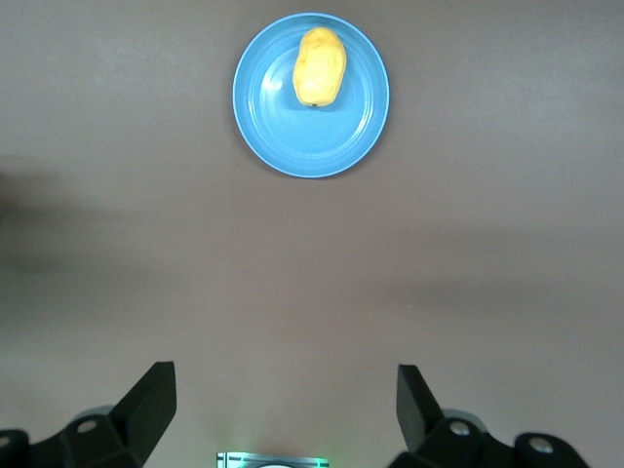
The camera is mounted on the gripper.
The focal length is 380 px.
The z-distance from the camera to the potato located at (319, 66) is 44.1 cm.
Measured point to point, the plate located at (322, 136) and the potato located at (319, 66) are 9.3 cm apart.
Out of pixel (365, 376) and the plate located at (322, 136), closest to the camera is the plate located at (322, 136).
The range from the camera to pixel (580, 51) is 47.9 cm.
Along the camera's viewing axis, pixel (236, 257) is 55.8 cm out.
